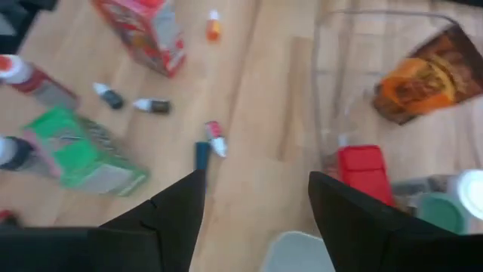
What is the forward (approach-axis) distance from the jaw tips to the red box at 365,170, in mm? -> 121mm.
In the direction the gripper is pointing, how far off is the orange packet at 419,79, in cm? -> 19.7cm.
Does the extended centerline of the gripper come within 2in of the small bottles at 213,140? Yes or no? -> No.
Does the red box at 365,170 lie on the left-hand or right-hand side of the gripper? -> Right.
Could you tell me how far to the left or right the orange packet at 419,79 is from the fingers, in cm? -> Right: 20.1cm.
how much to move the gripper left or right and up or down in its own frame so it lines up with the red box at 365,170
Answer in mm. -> Right: 115mm; down: 61mm.
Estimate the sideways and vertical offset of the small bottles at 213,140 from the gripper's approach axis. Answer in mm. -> Left: 44mm; down: 59mm.
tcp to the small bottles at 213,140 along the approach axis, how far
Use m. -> 0.200m.
